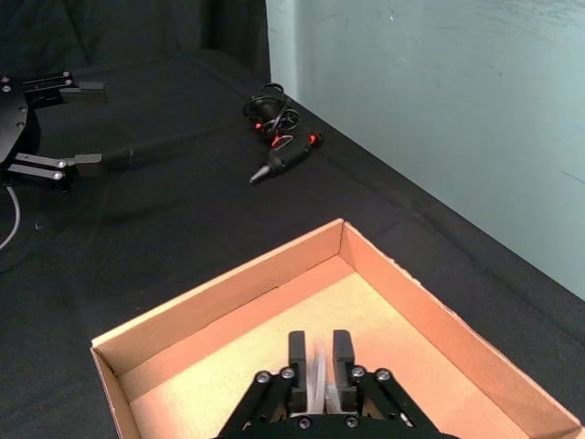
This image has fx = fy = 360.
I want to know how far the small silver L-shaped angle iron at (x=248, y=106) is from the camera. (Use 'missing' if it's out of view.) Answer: missing
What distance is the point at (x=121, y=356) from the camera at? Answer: 230 millimeters.
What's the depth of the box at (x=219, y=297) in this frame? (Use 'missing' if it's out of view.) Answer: 260 millimeters.
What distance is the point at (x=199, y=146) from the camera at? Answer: 454 millimeters.
